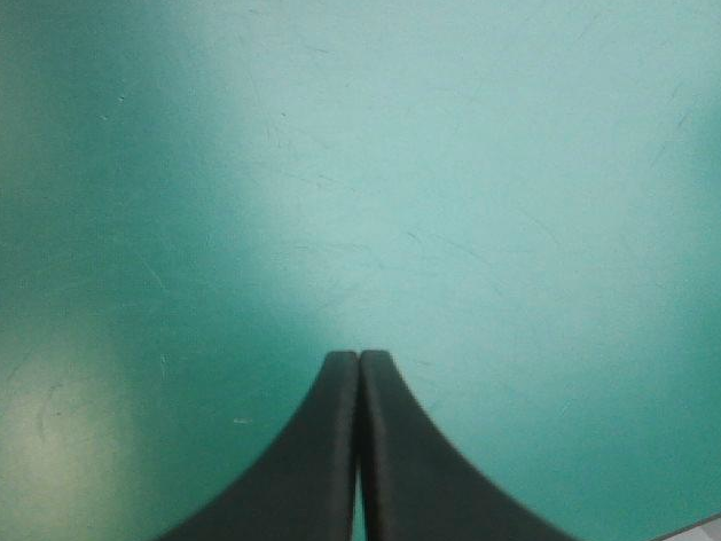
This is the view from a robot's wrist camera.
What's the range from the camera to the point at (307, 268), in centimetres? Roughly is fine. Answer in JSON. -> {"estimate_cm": 31}
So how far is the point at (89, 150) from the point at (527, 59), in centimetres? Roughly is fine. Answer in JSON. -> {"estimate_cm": 25}
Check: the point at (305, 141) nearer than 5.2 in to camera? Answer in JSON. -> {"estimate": false}
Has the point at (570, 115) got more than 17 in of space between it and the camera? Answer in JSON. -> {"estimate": false}
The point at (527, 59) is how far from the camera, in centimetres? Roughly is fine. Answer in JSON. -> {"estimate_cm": 33}
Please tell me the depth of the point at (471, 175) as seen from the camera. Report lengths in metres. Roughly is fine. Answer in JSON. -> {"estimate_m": 0.32}
